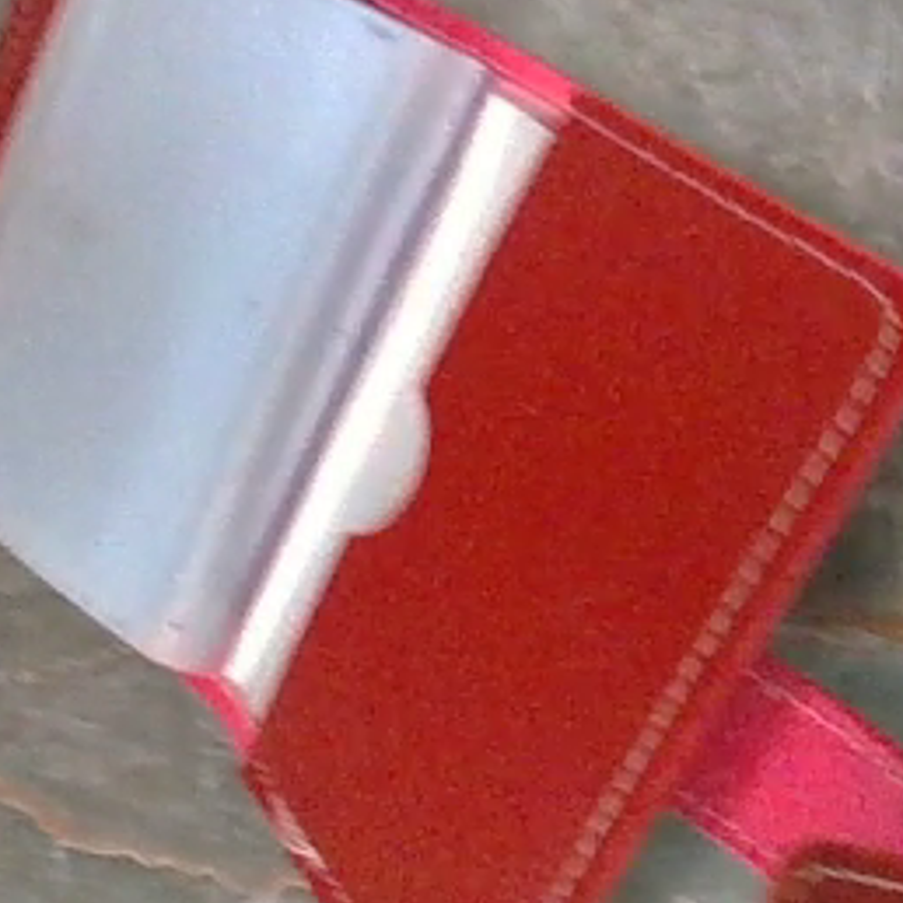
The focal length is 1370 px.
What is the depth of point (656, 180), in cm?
15.5
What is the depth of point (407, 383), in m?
0.176
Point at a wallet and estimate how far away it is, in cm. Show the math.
Pixel: (386, 379)
Edges: (263, 802), (650, 128)
Size in the image = sqrt((650 - 263)**2 + (802 - 128)**2) = 777 px
Physical size ~ 10.3 cm
Distance from the camera = focal length * physical size / size in the image = 1370 * 10.3 / 777 = 18.2 cm
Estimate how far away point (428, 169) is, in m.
0.175
